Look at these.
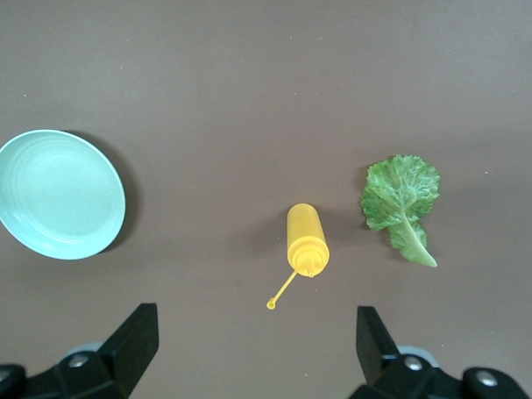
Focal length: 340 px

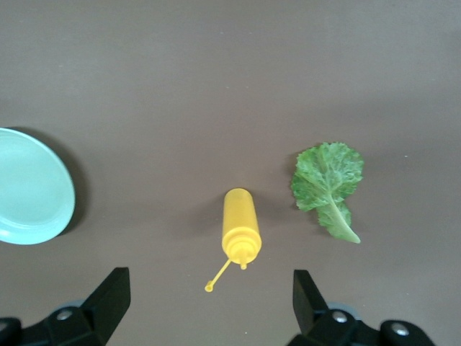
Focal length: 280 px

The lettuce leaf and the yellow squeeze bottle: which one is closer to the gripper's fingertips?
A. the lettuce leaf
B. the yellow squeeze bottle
B
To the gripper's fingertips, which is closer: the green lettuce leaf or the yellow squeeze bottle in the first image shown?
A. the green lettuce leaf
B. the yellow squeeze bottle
B
